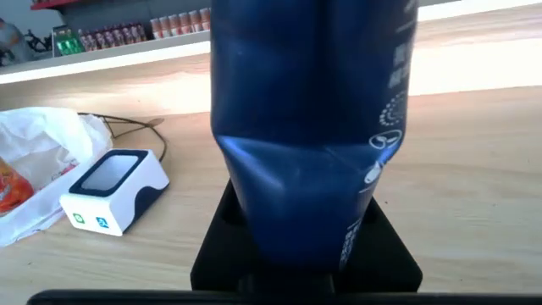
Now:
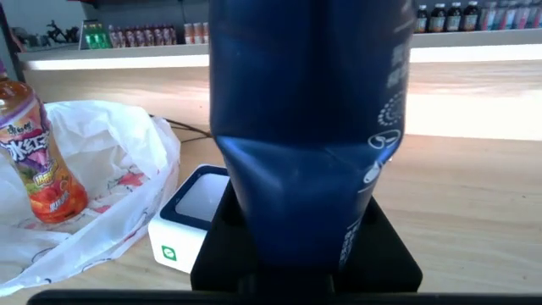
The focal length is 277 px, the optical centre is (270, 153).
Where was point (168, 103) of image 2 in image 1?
[112, 101]
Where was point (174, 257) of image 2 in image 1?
[82, 221]
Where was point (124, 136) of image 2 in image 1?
[61, 135]
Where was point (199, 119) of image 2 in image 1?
[139, 111]
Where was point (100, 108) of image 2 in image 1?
[35, 113]
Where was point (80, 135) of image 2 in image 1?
[24, 138]
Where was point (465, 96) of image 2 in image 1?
hidden
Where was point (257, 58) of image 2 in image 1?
on the gripper
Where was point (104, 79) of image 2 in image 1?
[52, 86]
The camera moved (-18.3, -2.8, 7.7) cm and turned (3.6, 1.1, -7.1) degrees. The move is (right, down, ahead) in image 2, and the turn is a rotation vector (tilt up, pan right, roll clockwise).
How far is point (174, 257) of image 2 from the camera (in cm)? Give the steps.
Match in image 1: (82, 221)
Lens distortion: small
Without the rotation = (82, 221) rotated by (-3.6, -1.1, 7.1) degrees = (63, 216)
Parallax in x = 63 - 174 = -111 px
Pixels from centre = 63 - 270 = -207 px
Depth = (focal length × move right - pixels from centre × move ahead) / parallax = (277 × (-18.3) - (-207) × 7.7) / (-111) = (-5069.1 - (-1593.9)) / (-111) = -3475.2 / (-111) = 31.3 cm
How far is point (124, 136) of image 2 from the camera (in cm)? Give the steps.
Match in image 1: (61, 135)
Lens distortion: small
Without the rotation = (61, 135) rotated by (-3.6, -1.1, 7.1) degrees = (56, 126)
Parallax in x = 56 - 124 = -68 px
Pixels from centre = 56 - 270 = -214 px
Depth = (focal length × move right - pixels from centre × move ahead) / parallax = (277 × (-18.3) - (-214) × 7.7) / (-68) = (-5069.1 - (-1647.8)) / (-68) = -3421.3 / (-68) = 50.3 cm
